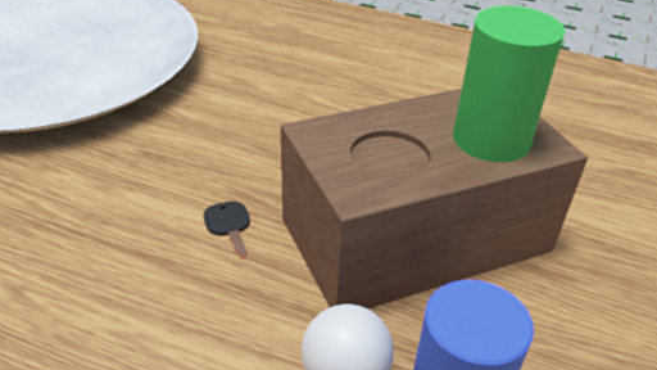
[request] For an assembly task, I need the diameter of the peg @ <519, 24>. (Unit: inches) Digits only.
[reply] 1.5
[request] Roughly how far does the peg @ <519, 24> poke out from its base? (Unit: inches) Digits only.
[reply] 2.4
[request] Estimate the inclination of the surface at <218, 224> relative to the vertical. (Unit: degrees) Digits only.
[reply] 89
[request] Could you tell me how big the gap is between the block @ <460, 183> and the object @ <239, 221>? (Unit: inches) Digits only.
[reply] 0.7
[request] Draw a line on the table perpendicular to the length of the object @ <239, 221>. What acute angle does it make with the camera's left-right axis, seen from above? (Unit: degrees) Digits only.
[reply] 23
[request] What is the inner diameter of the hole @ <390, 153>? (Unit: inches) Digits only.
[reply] 1.5
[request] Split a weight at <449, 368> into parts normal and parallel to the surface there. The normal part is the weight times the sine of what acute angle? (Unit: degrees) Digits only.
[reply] 0
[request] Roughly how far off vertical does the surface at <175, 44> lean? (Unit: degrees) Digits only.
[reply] 57
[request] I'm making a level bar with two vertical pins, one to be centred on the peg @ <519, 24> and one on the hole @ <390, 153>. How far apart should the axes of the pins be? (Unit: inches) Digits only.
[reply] 2.1
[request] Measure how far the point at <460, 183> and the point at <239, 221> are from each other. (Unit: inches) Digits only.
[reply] 5.1
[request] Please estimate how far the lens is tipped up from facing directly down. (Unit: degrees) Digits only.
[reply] 51
